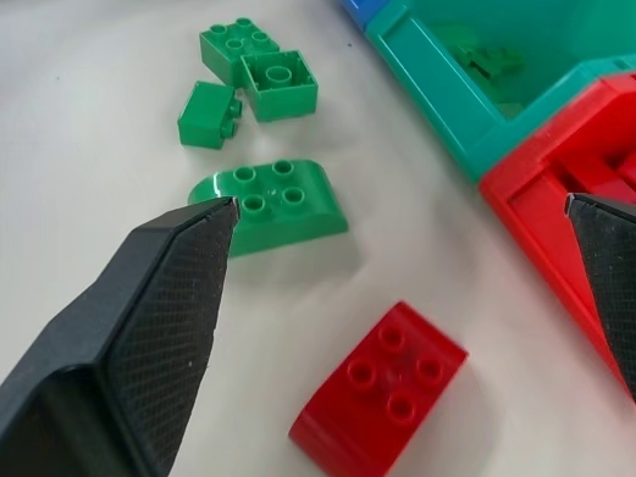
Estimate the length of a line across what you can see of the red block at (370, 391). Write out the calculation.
Physical span ≈ 3.0 cm
Opposite edges: (338, 366), (418, 429)
Span in pixels = √((418 - 338)² + (429 - 366)²) = 102 px
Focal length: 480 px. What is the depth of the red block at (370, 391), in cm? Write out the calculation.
Distance = focal length · physical span / span in pixels = 480 · 3.0 / 102 = 14.1 cm
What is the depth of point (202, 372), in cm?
8.0
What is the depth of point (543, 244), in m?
0.196
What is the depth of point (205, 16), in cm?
30.5
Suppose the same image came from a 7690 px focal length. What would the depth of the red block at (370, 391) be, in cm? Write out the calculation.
Distance = focal length · physical span / span in pixels = 7690 · 3.0 / 102 = 226.2 cm
